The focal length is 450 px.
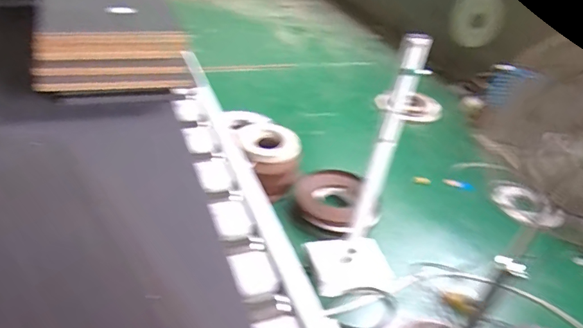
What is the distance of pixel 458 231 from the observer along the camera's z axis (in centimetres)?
238.6

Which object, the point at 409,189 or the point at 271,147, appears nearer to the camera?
the point at 271,147

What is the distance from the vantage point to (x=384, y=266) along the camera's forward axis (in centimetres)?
191.4

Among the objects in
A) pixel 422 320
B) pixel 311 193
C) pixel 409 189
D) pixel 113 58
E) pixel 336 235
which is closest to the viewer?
pixel 113 58

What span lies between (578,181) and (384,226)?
151.9 cm

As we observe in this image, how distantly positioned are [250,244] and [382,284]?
107.0 cm

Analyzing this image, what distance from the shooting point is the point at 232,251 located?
37.78 inches

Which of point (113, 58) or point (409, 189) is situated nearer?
point (113, 58)

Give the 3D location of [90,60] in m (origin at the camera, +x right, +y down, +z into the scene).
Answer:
(-0.557, -0.285, 1.249)

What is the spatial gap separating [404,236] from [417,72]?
1241mm

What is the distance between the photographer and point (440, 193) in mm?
2530

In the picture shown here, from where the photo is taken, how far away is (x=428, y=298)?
191.1cm

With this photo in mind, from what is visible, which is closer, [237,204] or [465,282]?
[237,204]

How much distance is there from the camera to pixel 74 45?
120.4 centimetres

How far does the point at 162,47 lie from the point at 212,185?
1.659ft

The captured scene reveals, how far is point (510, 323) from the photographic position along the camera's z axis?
169.9 centimetres

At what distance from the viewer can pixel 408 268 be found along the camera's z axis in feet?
6.745

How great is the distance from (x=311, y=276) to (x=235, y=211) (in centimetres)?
92.0

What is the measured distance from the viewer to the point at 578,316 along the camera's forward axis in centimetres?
199.3

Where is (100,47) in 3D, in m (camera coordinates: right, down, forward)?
(-0.531, -0.322, 1.255)

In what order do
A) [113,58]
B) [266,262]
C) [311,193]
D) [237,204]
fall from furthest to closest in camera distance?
[311,193] → [113,58] → [237,204] → [266,262]

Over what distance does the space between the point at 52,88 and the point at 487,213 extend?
2.100m

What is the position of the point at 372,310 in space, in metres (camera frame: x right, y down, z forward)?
(0.323, 0.581, 1.797)
